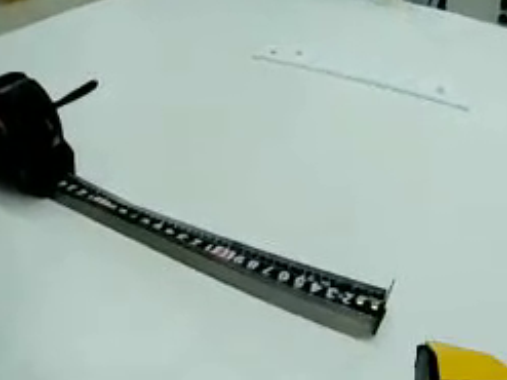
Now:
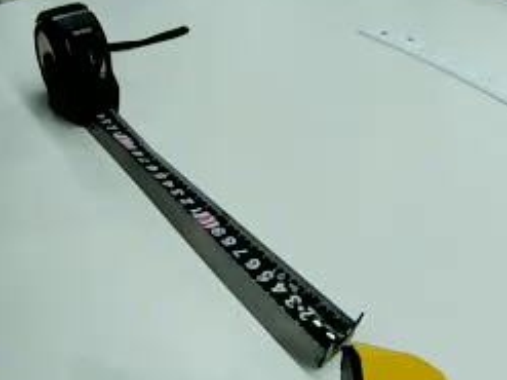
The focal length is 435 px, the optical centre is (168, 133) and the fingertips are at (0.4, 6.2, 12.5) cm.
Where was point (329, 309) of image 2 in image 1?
[363, 288]
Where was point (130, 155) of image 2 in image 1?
[115, 214]
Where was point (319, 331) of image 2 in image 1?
[363, 307]
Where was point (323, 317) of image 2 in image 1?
[361, 296]
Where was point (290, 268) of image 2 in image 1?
[316, 268]
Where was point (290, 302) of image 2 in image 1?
[330, 295]
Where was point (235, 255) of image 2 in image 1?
[265, 274]
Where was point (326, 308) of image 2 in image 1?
[360, 288]
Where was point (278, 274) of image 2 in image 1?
[308, 277]
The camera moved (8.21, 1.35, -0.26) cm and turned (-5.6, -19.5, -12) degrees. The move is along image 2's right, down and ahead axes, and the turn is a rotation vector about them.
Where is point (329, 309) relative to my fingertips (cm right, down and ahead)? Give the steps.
Same point in image 1: (363, 288)
Lens distortion: large, but it has little effect on this depth
Without the rotation = (363, 288) rotated by (5.6, 19.5, 12) degrees = (524, 333)
Parallax in x = 524 - 329 = 195 px
Pixels from centre = 524 - 168 = 356 px
Depth = (focal length × move right - pixels from centre × move ahead) / parallax = (435 × 8.21 - 356 × (-0.26)) / 195 = (3571.35 - (-92.56)) / 195 = 3663.91 / 195 = 18.8 cm
Right of the camera ≈ 7.8 cm
Down from the camera ≈ 8.4 cm
Offset = (right, down, depth) - fingertips = (7.8, 8.4, 18.8) - (0.4, 6.2, 12.5) = (7.4, 2.2, 6.3) cm
Would closing now pinch that exact spot? no
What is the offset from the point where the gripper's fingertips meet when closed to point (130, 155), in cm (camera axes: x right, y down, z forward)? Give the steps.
Same point in image 1: (115, 214)
Lens distortion: small
Without the rotation = (115, 214) rotated by (5.6, 19.5, 12) degrees = (252, 174)
Parallax in x = 252 - 130 = 122 px
Pixels from centre = 252 - 168 = 84 px
Depth = (focal length × move right - pixels from centre × move ahead) / parallax = (435 × 8.21 - 84 × (-0.26)) / 122 = (3571.35 - (-21.84)) / 122 = 3593.19 / 122 = 29.5 cm
Right of the camera = (x - centre x) × depth / focal length = (130 - 168) × 29.5 / 435 = -2.6 cm
Down from the camera = (y - centre y) × depth / focal length = (155 - 133) × 29.5 / 435 = 1.5 cm
Offset = (right, down, depth) - fingertips = (-2.6, 1.5, 29.5) - (0.4, 6.2, 12.5) = (-3.0, -4.7, 17.0) cm
Would closing now pinch that exact spot? no
